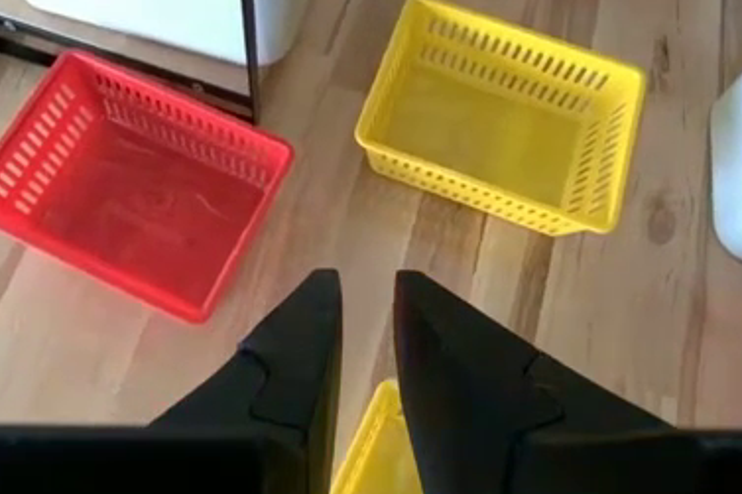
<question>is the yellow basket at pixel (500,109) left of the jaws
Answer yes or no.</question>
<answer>no</answer>
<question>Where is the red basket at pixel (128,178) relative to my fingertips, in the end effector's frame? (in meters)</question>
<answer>left 0.133 meters, then down 0.076 meters, then forward 0.289 meters</answer>
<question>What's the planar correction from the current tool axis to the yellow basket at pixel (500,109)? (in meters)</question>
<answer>right 0.112 meters, then down 0.041 meters</answer>
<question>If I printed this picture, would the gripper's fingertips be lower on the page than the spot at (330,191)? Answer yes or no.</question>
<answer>yes</answer>
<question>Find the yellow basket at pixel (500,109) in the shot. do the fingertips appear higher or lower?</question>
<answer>lower</answer>
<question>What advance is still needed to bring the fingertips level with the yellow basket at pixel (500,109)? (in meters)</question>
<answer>0.332 meters</answer>
